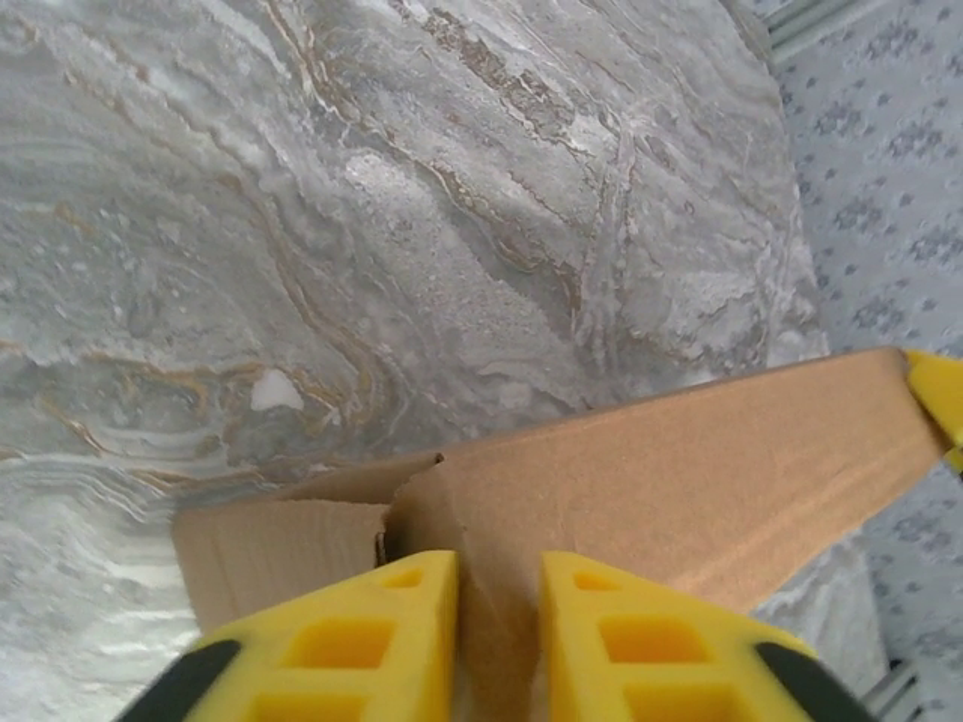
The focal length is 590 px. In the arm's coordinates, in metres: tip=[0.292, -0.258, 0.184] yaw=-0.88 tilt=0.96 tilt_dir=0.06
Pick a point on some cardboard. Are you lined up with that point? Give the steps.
Cardboard: at (707, 489)
Where the gripper would land, going straight down: (480, 582)
Offset right in the picture ~ 0.076 m
Offset up in the picture ~ 0.018 m
Picture right, in the arm's axes = (cos(yaw), sin(yaw)) = (cos(-0.88), sin(-0.88)) = (0.637, -0.771)
Picture up, in the arm's axes = (-sin(yaw), cos(yaw)) = (0.771, 0.637)
Move = offset right * picture right + offset up * picture up = 0.076 * (0.637, -0.771) + 0.018 * (0.771, 0.637) = (0.062, -0.047) m
Goal = tip + move = (0.292, -0.258) + (0.062, -0.047) = (0.354, -0.305) m
Length of the move = sqrt(0.062**2 + (-0.047)**2) = 0.078 m
Lined up (within 0.02 m)? 0.078 >= 0.02, so no
